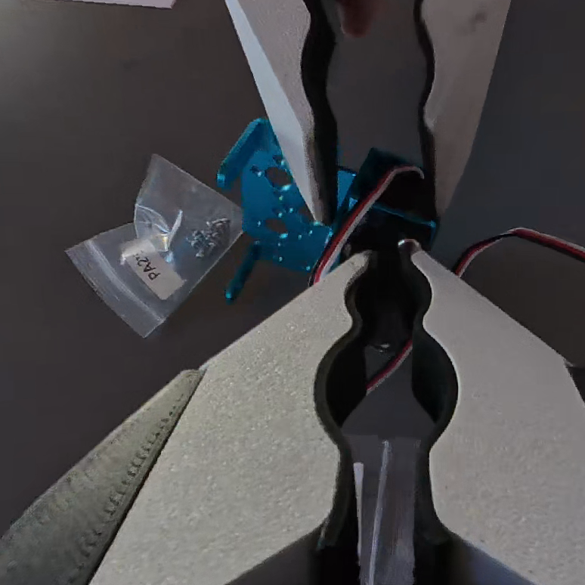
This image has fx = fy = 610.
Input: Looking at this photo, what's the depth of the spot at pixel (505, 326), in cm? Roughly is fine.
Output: Approximately 10 cm.
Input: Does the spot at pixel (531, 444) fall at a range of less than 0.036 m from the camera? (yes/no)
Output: no
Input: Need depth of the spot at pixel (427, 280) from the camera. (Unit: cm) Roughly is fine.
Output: About 12 cm from the camera.
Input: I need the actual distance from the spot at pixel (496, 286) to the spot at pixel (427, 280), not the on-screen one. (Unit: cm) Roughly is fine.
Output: Approximately 9 cm.
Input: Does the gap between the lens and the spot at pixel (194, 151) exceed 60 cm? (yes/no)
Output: no
